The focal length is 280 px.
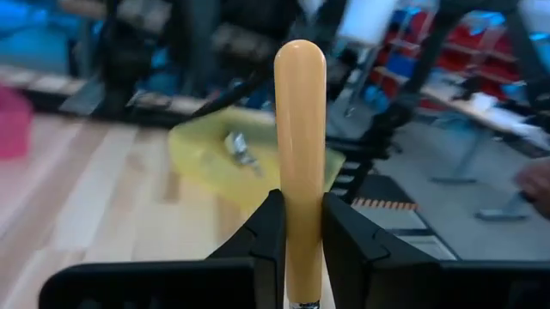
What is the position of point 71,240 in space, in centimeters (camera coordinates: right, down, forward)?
(-22.1, 9.0, 29.6)

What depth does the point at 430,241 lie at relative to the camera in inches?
77.94

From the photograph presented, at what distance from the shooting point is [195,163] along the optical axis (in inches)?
16.47

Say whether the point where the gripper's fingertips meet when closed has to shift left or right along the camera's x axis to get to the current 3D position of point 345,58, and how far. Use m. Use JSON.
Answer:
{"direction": "right", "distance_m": 0.049}

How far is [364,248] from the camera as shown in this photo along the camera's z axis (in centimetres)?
6.4

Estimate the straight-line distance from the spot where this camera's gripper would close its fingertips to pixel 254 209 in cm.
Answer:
30.8

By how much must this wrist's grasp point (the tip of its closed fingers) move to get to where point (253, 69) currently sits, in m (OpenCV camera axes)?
(-0.030, -0.092, 0.123)

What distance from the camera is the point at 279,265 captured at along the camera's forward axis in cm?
6.4

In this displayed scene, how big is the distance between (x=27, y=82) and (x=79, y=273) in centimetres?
72.5

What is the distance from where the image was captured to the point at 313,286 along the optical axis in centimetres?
10.1

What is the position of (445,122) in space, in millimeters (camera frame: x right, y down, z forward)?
(2855, -595, 4707)

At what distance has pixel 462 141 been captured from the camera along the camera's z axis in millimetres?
4560

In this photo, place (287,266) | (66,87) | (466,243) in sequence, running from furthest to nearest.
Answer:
(466,243) > (66,87) > (287,266)

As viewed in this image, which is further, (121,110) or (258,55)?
(121,110)

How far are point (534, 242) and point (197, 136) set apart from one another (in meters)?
3.07

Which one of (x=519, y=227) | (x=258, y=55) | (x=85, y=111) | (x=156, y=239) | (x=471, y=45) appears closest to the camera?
(x=258, y=55)

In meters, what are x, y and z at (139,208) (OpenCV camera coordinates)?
(-0.180, 0.067, 0.361)

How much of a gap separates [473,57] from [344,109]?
2182 mm

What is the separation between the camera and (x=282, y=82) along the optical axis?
0.290 feet

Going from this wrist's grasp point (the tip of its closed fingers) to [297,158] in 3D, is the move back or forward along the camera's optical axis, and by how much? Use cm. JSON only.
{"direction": "back", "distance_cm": 1.7}

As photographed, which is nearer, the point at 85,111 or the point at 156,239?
the point at 156,239

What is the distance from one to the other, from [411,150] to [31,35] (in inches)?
183.88

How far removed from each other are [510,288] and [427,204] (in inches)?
109.01

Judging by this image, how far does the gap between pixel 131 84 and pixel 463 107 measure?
3.13 metres

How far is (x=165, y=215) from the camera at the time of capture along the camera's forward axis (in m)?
0.36

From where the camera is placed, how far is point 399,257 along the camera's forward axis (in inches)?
2.34

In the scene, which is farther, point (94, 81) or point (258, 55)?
point (94, 81)
